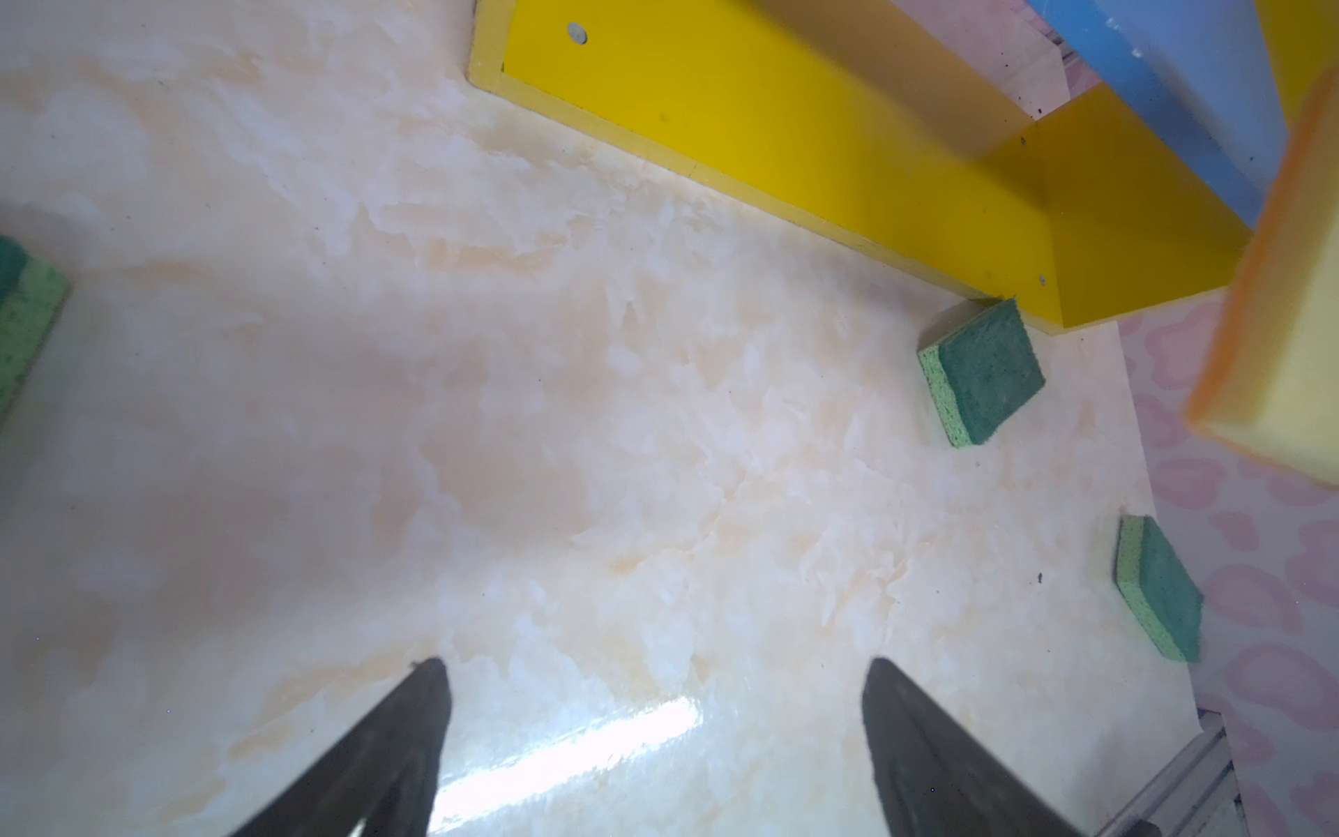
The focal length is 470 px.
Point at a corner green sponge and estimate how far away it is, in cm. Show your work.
Pixel: (982, 370)
Edges: (964, 324), (1001, 423)
Apparent size = √((1001 − 964)² + (423 − 324)²) = 106 px
Real size ≈ 7.0 cm
Depth = focal length × real size ÷ apparent size = 470 × 7.0 ÷ 106 = 31.0 cm
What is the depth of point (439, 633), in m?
0.167
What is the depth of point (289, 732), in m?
0.144
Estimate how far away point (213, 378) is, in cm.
14.8
